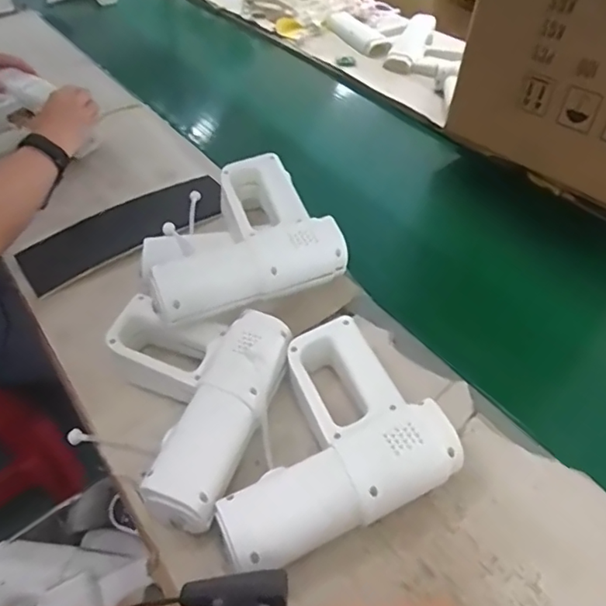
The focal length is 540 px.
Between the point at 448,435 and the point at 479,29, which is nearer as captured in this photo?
the point at 448,435

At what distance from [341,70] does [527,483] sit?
997 millimetres

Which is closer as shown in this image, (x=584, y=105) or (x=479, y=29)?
(x=584, y=105)

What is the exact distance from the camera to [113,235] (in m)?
0.767

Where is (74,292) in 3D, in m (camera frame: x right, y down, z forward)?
(-0.289, -0.013, 0.680)

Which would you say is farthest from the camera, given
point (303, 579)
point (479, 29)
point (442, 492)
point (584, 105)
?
point (479, 29)

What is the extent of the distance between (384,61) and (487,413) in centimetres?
89.8

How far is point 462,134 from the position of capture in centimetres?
89.4

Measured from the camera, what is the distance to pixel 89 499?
0.855 m

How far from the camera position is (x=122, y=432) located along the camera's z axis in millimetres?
543

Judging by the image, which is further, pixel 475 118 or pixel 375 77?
pixel 375 77

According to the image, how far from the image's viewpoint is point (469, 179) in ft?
3.236

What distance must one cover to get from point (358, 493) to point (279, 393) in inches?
5.88

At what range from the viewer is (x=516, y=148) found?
0.822 m

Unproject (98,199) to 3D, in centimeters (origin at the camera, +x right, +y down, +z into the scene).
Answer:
(-31.4, -15.8, 81.9)

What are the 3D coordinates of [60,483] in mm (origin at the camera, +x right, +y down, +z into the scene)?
(-513, 379, 1149)

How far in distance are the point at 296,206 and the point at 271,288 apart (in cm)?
11.1

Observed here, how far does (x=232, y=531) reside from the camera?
16.88 inches

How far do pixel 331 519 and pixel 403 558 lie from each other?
71 mm

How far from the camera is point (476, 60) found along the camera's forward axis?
2.680 ft

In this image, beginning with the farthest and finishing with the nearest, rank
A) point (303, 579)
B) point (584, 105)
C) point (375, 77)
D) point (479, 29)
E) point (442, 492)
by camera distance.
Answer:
point (375, 77), point (479, 29), point (584, 105), point (442, 492), point (303, 579)

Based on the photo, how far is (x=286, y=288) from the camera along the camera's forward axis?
584mm

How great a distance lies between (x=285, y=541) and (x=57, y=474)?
88.8 centimetres
